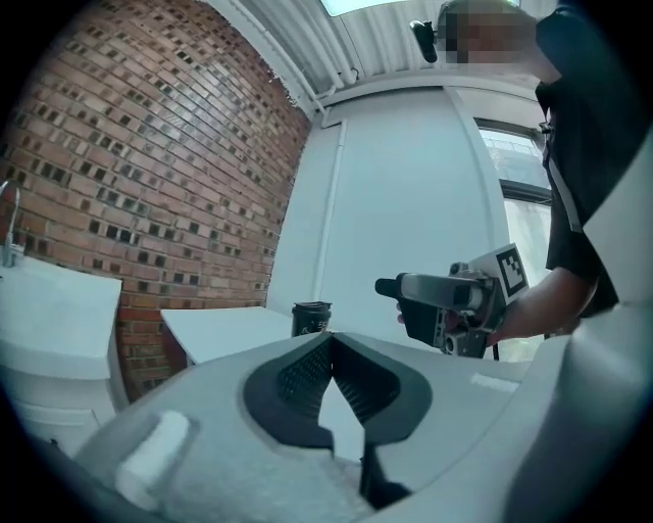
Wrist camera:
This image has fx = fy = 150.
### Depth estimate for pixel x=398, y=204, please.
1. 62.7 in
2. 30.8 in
2

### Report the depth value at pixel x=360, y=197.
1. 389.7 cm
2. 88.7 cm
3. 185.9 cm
2

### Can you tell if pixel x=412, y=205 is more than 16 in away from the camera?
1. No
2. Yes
2

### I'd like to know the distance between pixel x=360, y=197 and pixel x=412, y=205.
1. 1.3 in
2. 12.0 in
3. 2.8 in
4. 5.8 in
2

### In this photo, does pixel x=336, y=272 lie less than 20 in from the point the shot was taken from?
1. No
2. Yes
1

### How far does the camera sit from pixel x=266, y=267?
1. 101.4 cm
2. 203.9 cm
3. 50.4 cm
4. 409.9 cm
1

